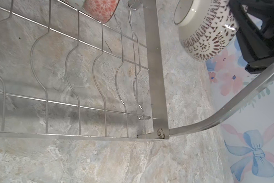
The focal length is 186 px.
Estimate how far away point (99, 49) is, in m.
0.313
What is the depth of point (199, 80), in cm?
56.6
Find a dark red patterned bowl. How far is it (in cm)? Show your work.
Pixel: (207, 21)
Endpoints: (177, 5), (237, 25)
Span in pixels = √((237 - 177)² + (25 - 5)²) = 63 px
True span ≈ 9.0 cm
Distance = focal length · true span / span in pixels = 186 · 9.0 / 63 = 26.6 cm
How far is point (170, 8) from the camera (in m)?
0.522
